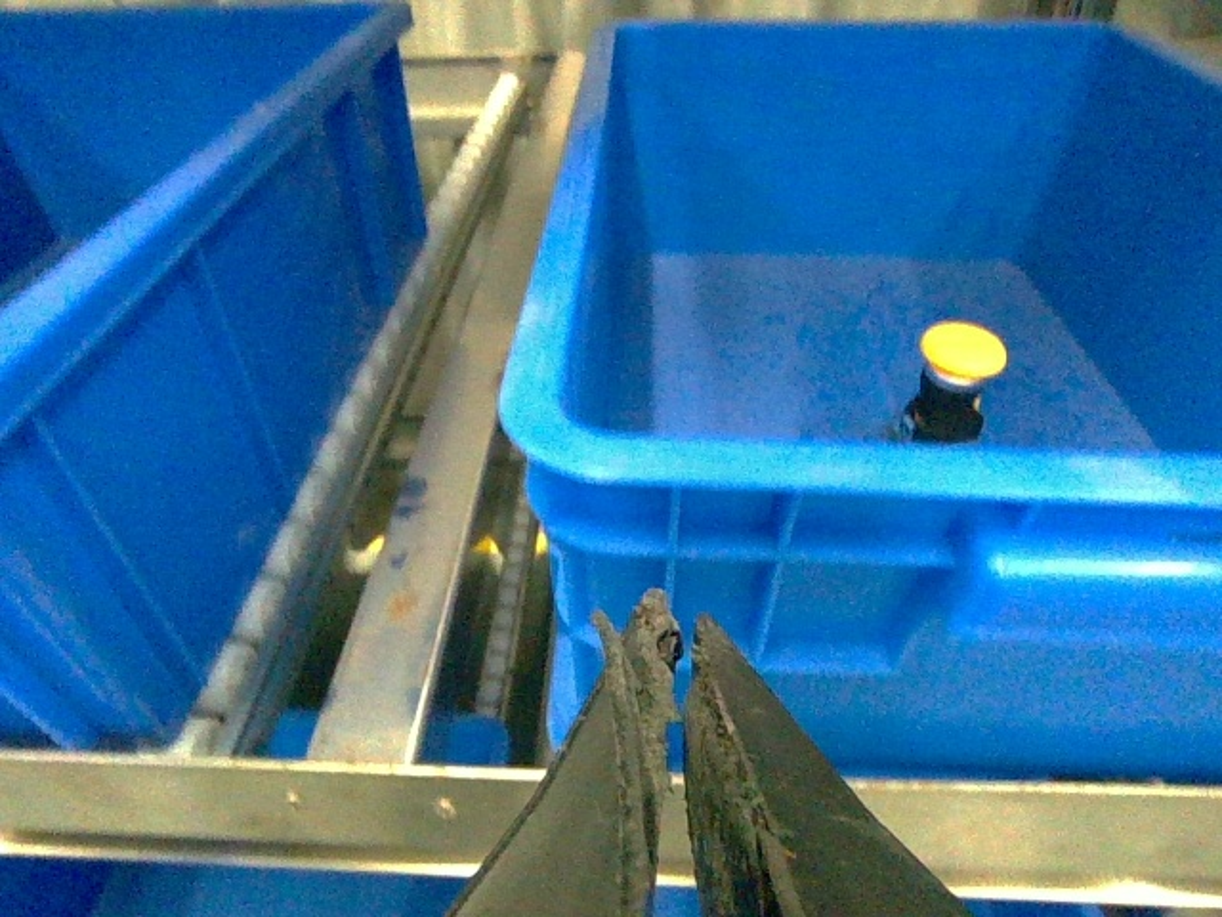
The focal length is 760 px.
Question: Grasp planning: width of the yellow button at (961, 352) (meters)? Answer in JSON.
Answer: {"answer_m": 0.038}

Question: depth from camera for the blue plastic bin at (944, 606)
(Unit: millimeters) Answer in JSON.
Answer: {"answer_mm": 192}

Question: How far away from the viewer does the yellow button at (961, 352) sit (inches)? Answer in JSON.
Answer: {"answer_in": 14.5}

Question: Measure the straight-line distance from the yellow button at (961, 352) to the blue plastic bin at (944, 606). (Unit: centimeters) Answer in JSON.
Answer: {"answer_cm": 21.6}

